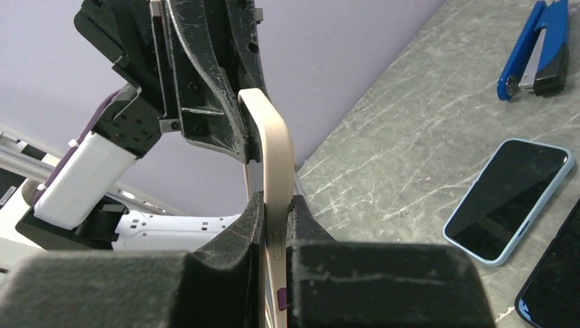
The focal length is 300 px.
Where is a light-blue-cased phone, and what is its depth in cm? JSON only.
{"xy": [518, 180], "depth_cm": 33.5}
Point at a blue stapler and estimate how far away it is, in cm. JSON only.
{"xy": [534, 73], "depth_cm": 36.9}
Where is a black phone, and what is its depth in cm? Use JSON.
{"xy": [548, 296], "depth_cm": 27.0}
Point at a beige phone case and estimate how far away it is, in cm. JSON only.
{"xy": [276, 145], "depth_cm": 11.7}
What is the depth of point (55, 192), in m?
0.357
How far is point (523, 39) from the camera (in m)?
0.396
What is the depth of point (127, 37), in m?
0.251
